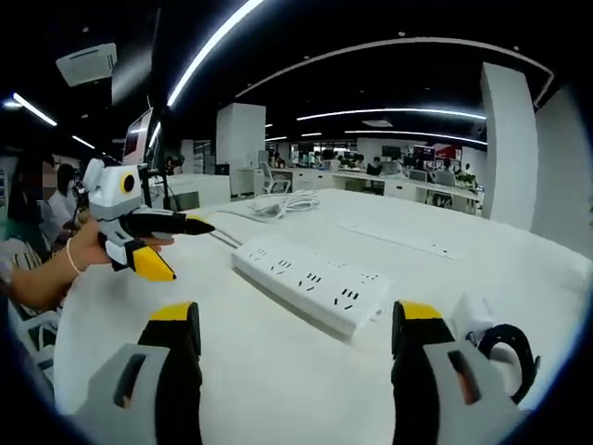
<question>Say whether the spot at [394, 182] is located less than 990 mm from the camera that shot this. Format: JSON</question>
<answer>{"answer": false}</answer>
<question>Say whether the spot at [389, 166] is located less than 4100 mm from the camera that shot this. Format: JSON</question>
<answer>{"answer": true}</answer>
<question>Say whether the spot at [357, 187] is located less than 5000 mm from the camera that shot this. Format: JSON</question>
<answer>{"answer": true}</answer>
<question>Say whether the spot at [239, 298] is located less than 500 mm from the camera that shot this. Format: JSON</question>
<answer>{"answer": true}</answer>
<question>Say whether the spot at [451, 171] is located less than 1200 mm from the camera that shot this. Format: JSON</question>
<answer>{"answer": false}</answer>
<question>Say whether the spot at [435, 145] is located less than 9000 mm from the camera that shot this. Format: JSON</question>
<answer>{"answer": true}</answer>
